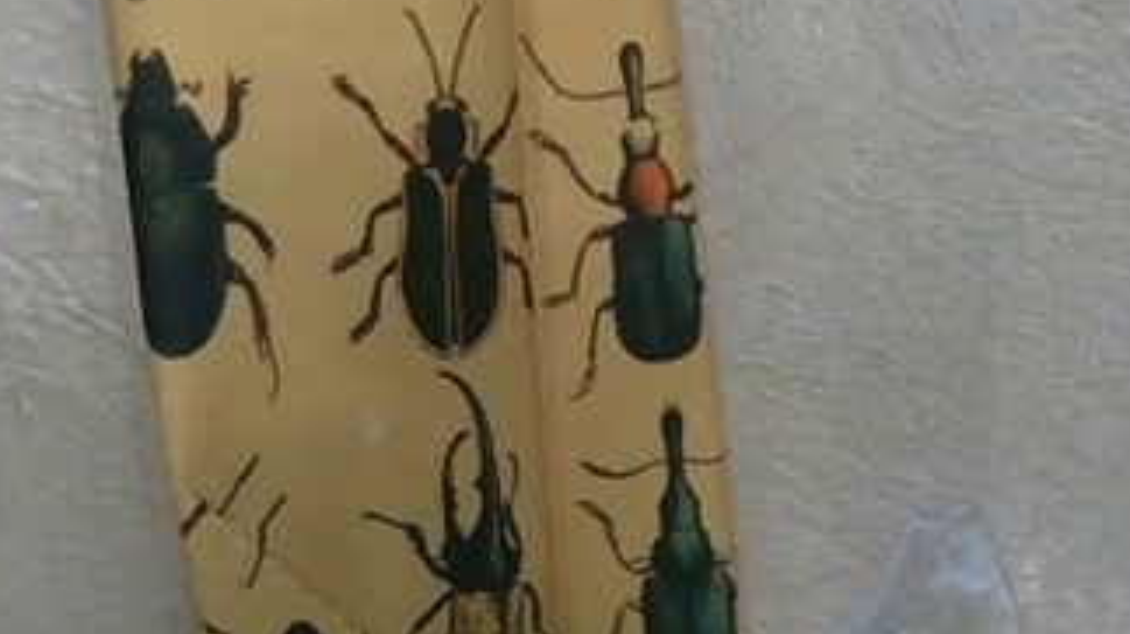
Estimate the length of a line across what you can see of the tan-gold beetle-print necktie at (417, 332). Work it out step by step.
Actual size ≈ 5.2 cm
Edge pixels: (155, 369), (706, 292)
Size in pixels = √((706 − 155)² + (369 − 292)²) = 556 px
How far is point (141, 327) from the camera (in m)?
0.137
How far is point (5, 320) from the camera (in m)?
0.147
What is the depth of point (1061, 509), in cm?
15.1
